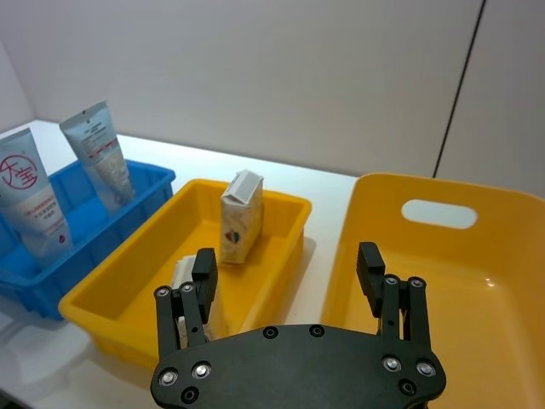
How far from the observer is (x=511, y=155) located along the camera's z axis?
0.490 m

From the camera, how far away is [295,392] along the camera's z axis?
10.1cm

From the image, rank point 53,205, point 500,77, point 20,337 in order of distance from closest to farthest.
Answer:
point 20,337 < point 53,205 < point 500,77

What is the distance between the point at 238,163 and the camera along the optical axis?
643 millimetres

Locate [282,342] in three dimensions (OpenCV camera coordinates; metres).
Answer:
(0.003, 0.048, 0.117)

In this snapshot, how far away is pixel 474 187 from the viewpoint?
1.189 feet

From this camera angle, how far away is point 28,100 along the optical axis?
79.7cm

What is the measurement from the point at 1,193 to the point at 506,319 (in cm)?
55.4

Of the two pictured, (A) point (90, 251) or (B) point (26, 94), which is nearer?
(A) point (90, 251)

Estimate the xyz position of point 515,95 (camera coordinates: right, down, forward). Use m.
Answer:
(0.323, -0.144, 0.442)

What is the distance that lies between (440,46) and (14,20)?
2.606ft

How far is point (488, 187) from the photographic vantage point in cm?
35.9

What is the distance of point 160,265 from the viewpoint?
16.60 inches

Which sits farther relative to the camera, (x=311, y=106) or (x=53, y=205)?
(x=311, y=106)

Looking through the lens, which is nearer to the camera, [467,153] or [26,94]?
[467,153]

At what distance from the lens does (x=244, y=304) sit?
37.8cm

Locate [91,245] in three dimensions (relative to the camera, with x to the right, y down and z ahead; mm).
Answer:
(-207, 47, 377)

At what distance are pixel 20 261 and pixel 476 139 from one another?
0.662m

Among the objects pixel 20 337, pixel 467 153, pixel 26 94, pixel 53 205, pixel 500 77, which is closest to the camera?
pixel 20 337

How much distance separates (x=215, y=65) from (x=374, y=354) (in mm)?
559

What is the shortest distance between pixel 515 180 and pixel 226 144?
0.500 m

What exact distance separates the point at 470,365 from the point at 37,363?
42.6 cm

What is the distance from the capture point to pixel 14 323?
36.6cm
